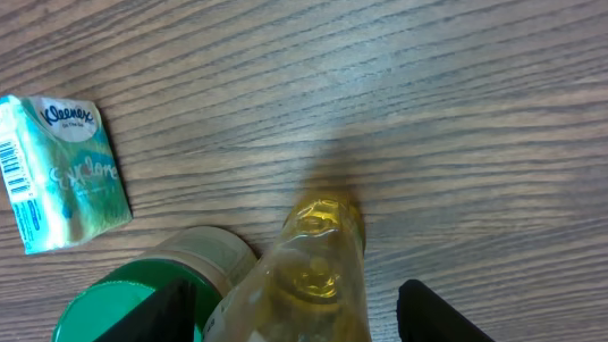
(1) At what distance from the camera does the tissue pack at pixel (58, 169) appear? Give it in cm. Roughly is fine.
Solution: Roughly 18 cm.
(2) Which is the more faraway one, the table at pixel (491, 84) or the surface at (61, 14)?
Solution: Farther: the surface at (61, 14)
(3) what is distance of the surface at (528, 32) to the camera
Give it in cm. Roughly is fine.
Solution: Roughly 18 cm.
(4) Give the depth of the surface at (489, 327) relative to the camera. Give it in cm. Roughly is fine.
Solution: Roughly 20 cm from the viewpoint.
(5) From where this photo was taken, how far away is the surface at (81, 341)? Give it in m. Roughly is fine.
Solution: Depth: 0.14 m.
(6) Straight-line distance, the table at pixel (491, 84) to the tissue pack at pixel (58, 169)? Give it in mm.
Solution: ~223 mm
